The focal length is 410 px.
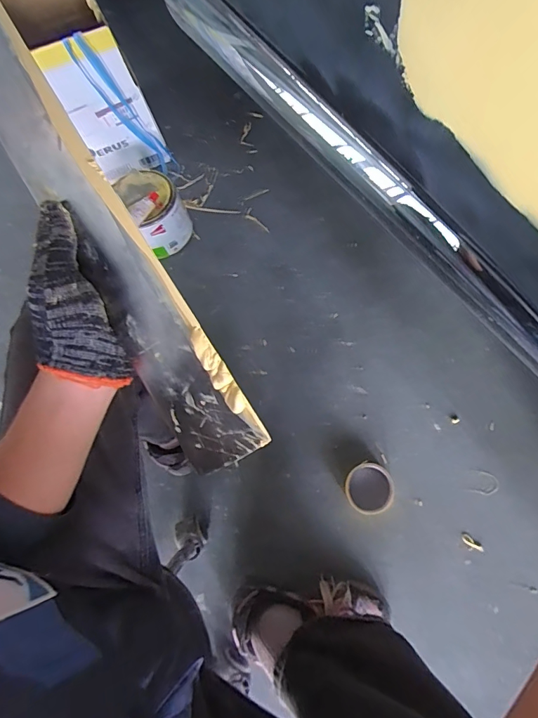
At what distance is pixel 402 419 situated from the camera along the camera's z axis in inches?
32.49

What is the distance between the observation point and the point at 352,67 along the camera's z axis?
1.216ft

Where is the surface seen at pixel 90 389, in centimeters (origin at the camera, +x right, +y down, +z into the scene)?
(-13.2, 2.0, 32.5)

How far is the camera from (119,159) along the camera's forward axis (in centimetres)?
103.9

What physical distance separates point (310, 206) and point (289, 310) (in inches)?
11.05

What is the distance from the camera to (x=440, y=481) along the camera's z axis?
0.789m

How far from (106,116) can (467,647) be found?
1252 millimetres

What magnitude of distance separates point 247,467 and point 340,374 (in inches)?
10.33

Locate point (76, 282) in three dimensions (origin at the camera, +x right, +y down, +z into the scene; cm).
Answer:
(-13.4, -5.5, 29.4)

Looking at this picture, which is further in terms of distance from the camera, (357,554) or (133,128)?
(133,128)

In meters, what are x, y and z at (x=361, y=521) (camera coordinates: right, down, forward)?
(0.172, 0.291, 0.789)

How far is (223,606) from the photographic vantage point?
0.786 metres

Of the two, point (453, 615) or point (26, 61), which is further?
point (453, 615)

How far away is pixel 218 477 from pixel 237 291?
0.399m

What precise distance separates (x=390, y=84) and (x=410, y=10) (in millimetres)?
65

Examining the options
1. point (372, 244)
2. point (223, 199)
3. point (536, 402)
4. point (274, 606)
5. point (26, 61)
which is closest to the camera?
point (26, 61)

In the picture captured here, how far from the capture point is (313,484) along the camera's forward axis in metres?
0.811

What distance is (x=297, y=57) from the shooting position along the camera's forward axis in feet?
1.430

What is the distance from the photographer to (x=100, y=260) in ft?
0.993

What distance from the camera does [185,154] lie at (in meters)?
1.103

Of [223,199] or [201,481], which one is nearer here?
[201,481]

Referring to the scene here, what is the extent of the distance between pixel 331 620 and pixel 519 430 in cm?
47.1

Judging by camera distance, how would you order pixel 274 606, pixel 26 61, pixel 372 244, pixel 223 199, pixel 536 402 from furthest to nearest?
1. pixel 223 199
2. pixel 372 244
3. pixel 536 402
4. pixel 274 606
5. pixel 26 61
